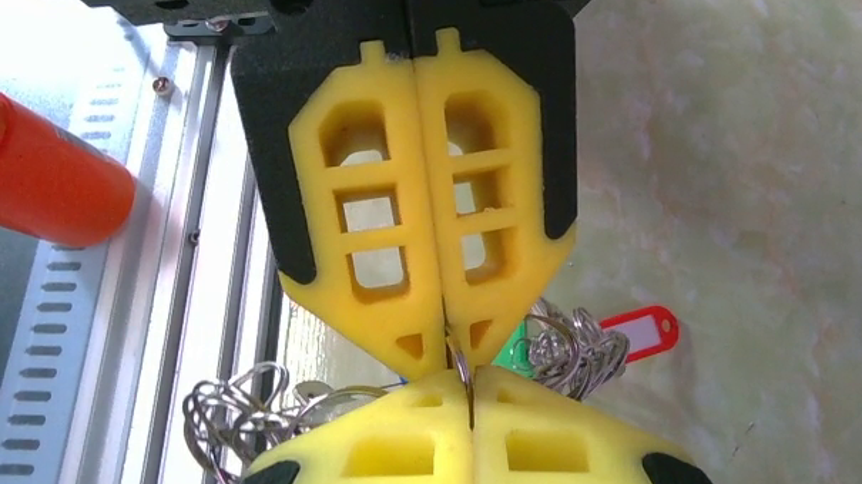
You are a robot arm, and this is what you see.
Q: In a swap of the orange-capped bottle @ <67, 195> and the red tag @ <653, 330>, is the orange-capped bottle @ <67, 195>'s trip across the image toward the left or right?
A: right
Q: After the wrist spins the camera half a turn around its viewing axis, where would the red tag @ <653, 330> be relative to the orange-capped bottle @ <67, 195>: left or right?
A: left
